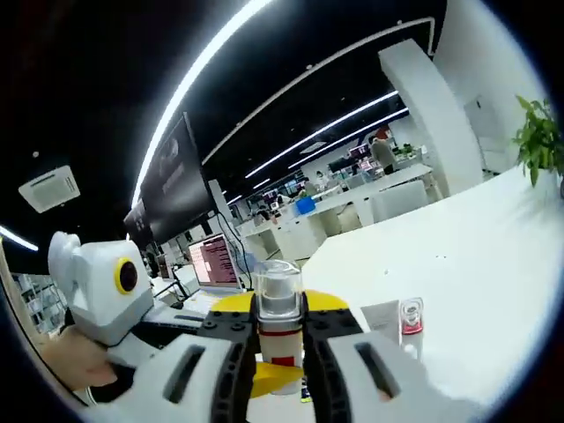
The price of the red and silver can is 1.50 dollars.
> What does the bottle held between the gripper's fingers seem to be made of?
It seems to be made of clear plastic.
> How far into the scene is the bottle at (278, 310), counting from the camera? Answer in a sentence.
The camera's distance to the bottle at (278, 310) comes out to 0.1 meters.
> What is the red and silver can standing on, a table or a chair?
Table
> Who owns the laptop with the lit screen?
The photo can't tell me who owns the laptop.
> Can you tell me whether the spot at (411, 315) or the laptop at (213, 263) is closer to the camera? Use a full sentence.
Of the spot at (411, 315) and the laptop at (213, 263), the camera is closer to the spot at (411, 315).
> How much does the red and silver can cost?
1.50 dollars
